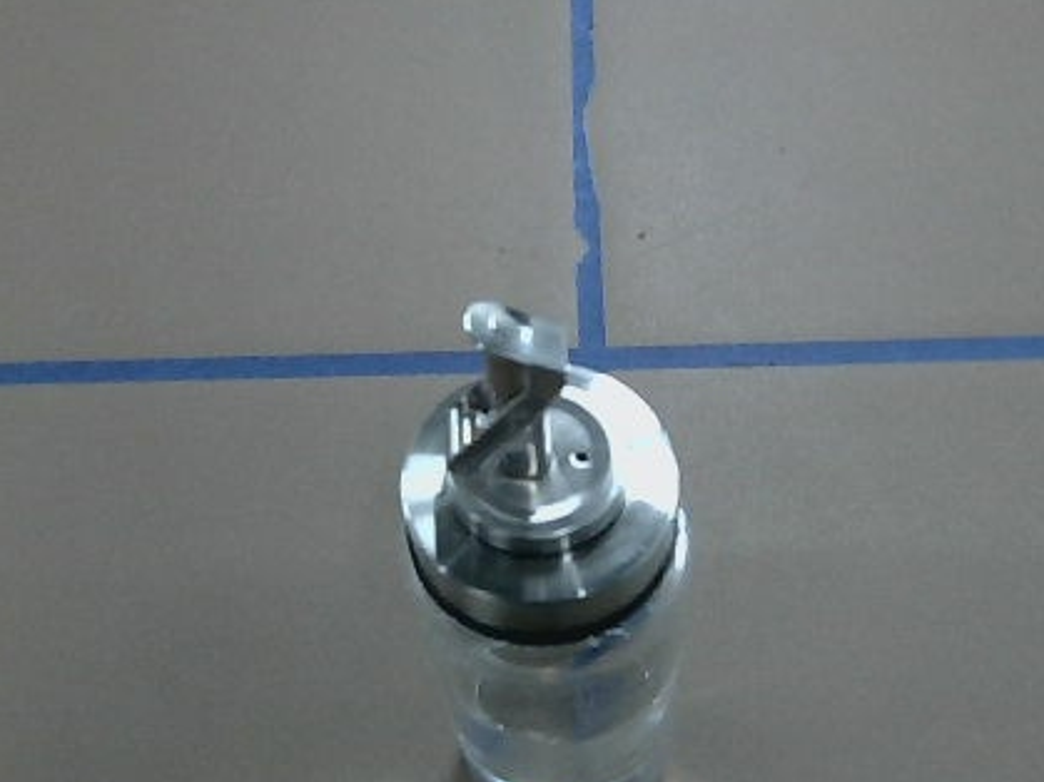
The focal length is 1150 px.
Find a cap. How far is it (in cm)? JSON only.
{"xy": [541, 484], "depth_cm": 20.1}
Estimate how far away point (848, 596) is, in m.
0.37
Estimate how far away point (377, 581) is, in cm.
37.9
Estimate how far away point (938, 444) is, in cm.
40.0
